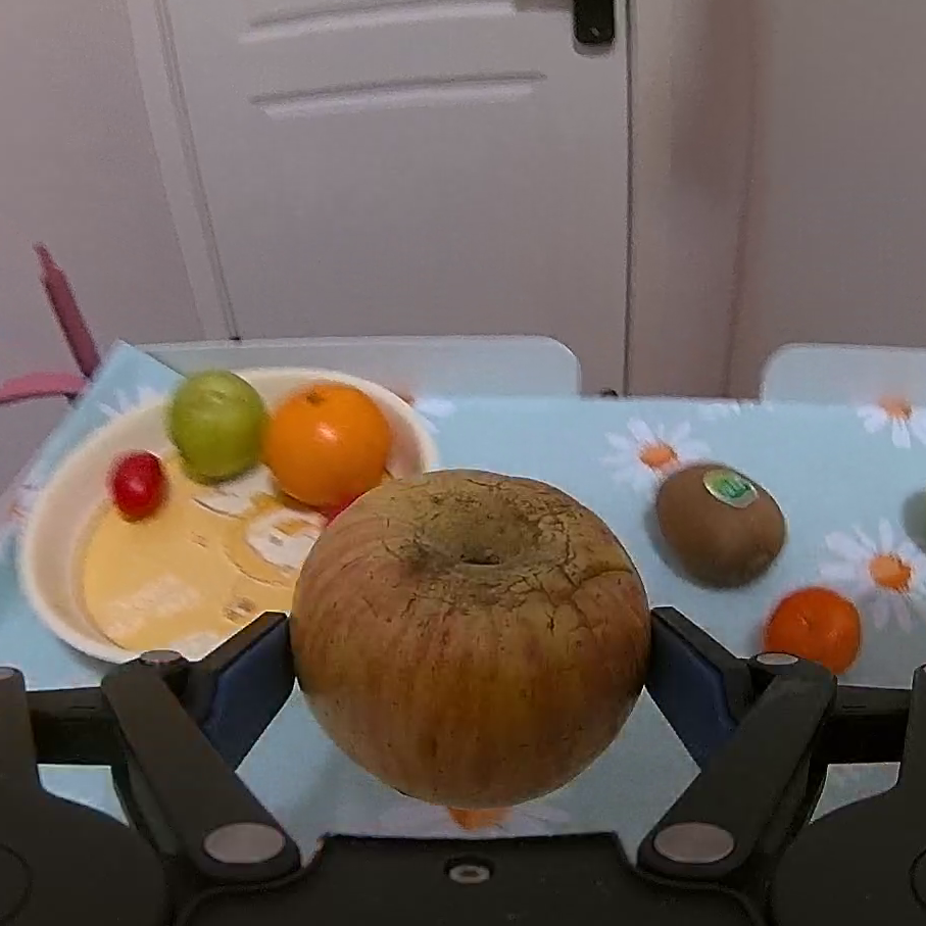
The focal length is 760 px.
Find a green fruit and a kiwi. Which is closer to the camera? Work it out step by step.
Green fruit: at (215, 413), depth ≈ 36.1 cm
Kiwi: at (721, 525), depth ≈ 29.8 cm
Comparison: 29.8 < 36.1
Closer to the camera: kiwi
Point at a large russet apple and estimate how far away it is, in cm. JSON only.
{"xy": [471, 617], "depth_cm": 12.0}
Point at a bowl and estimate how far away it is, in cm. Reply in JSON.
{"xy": [255, 543], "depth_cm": 34.8}
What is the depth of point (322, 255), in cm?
135.2
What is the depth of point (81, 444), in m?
0.375
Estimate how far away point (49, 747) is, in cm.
8.5
